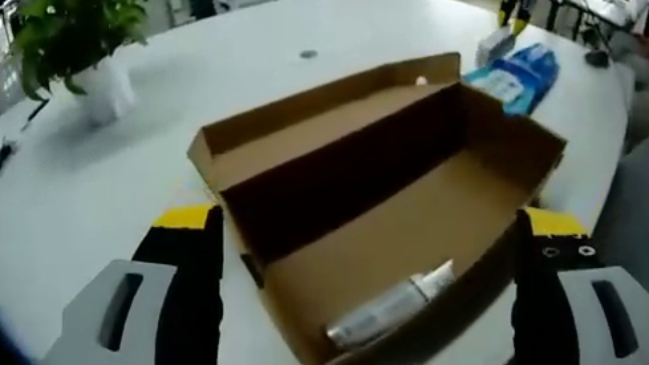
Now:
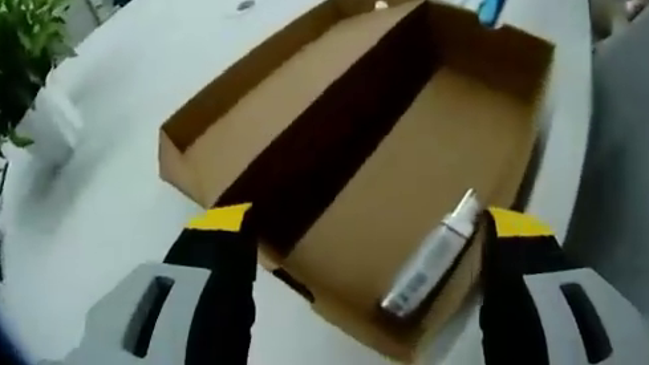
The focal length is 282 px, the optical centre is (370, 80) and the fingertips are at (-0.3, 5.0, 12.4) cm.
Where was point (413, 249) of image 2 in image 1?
[377, 294]
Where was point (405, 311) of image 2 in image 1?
[344, 343]
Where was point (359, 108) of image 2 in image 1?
[373, 162]
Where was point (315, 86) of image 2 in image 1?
[340, 131]
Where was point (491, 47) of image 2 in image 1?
[509, 135]
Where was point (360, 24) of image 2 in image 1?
[399, 93]
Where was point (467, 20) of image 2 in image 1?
[492, 107]
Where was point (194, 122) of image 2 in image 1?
[230, 135]
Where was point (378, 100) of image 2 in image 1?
[394, 161]
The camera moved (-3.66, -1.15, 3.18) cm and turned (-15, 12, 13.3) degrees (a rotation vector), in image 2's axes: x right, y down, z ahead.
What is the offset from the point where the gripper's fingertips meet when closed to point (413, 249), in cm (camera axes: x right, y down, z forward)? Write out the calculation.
In image 1: (377, 294)
Lens distortion: too large to triangulate
Estimated depth ≈ 20.1 cm
Right of the camera ≈ 3.6 cm
Down from the camera ≈ 14.1 cm
Offset = (right, down, depth) - fingertips = (3.6, 14.1, 20.1) - (-0.3, 5.0, 12.4) = (3.9, 9.1, 7.7) cm
If I closed now, would that point be between the fingertips? no
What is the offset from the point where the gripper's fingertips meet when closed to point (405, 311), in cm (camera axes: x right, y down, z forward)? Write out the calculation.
In image 1: (344, 343)
Lens distortion: too large to triangulate
Estimated depth ≈ 14.4 cm
Right of the camera ≈ 2.4 cm
Down from the camera ≈ 15.9 cm
Offset = (right, down, depth) - fingertips = (2.4, 15.9, 14.4) - (-0.3, 5.0, 12.4) = (2.7, 10.9, 2.0) cm
If I closed now, would that point be between the fingertips? no
